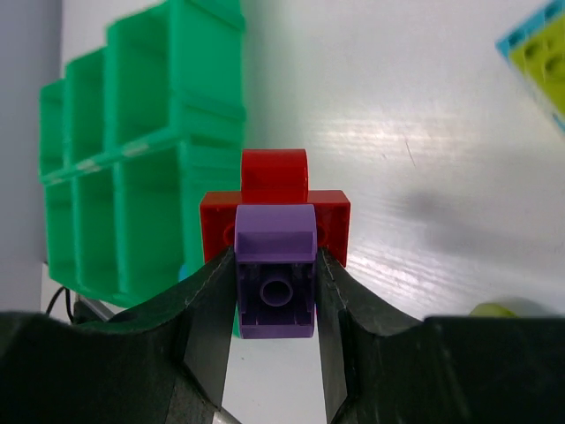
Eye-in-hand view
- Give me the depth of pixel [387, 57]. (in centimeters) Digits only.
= 24.6
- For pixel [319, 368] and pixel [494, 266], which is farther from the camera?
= pixel [319, 368]
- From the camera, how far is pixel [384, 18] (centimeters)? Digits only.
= 24.7
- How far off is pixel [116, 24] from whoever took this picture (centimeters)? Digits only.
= 34.6
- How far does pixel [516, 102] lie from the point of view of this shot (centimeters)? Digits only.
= 19.7
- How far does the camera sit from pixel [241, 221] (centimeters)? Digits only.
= 13.7
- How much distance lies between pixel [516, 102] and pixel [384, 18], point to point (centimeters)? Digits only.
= 11.0
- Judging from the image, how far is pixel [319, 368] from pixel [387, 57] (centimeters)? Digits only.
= 25.2
